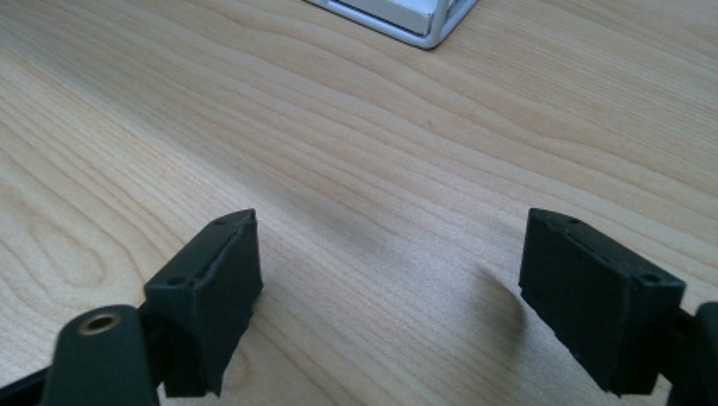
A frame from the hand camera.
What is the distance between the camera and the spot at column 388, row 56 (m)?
0.158 metres.
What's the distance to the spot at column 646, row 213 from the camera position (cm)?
It's roughly 12.4 centimetres from the lens.
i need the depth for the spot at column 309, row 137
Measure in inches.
The camera is 5.2 inches from the spot at column 309, row 137.
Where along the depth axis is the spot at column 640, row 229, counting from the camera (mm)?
I'd say 121 millimetres.
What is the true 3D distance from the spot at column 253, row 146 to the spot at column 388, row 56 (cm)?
It's about 7.2 centimetres.
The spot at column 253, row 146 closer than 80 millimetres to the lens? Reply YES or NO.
NO
